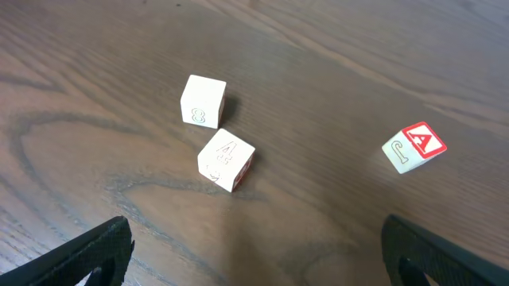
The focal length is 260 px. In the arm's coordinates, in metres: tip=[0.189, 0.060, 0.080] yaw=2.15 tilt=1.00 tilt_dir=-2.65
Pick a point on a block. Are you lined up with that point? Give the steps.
Block: at (413, 146)
Where the gripper would land if lowered straight down: (233, 266)
Error right in the picture ≈ 0.140 m
Error up in the picture ≈ 0.089 m
Picture right, in the arm's axes = (cos(yaw), sin(yaw)) = (cos(2.15), sin(2.15)) = (-0.547, 0.837)
Picture up, in the arm's axes = (-sin(yaw), cos(yaw)) = (-0.837, -0.547)
Move = error right × picture right + error up × picture up = 0.140 × (-0.547, 0.837) + 0.089 × (-0.837, -0.547) = (-0.151, 0.068) m
Goal = tip + move = (0.189, 0.060) + (-0.151, 0.068) = (0.038, 0.128) m
Length of the move = √((-0.151)² + 0.068²) = 0.166 m
Lined up (within 0.02 m)? 0.166 ≥ 0.02, so no
